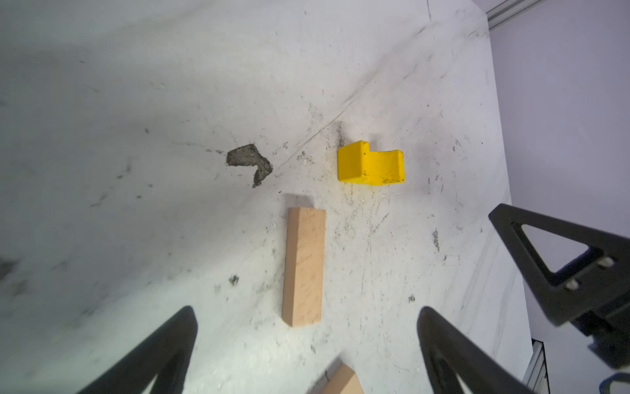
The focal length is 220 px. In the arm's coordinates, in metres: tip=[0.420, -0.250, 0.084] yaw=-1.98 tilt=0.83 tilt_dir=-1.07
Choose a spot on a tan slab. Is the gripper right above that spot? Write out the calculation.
Tan slab: pixel (304, 268)
Going straight down, the gripper lands at: (252, 290)
Gap right in the picture ≈ 0.031 m
Gap up in the picture ≈ 0.012 m
Picture right, in the arm's axes = (cos(yaw), sin(yaw)) = (cos(-1.98), sin(-1.98)) = (-0.398, -0.917)
Picture up, in the arm's axes = (-sin(yaw), cos(yaw)) = (0.917, -0.398)
Move = gap right * picture right + gap up * picture up = 0.031 * (-0.398, -0.917) + 0.012 * (0.917, -0.398) = (-0.001, -0.033) m
Target = tip + move = (0.420, -0.250) + (-0.001, -0.033) = (0.419, -0.283) m
Distance to move = sqrt((-0.001)^2 + (-0.033)^2) = 0.033 m
Lined up (within 0.02 m)? 0.033 >= 0.02, so no
